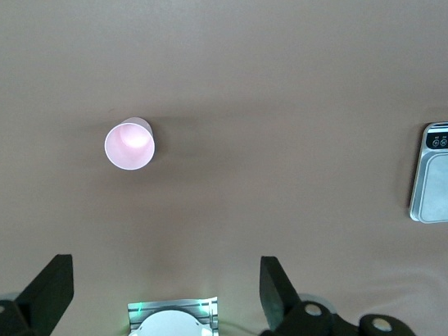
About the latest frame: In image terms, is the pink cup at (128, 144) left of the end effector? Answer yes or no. yes
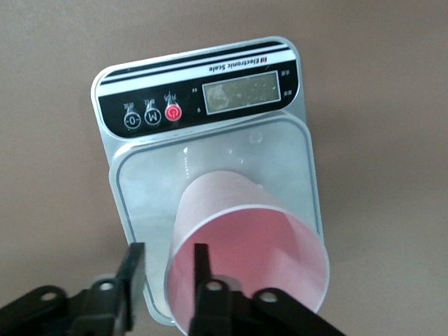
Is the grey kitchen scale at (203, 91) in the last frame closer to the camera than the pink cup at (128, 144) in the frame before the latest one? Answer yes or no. yes
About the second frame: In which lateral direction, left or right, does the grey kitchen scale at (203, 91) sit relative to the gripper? right
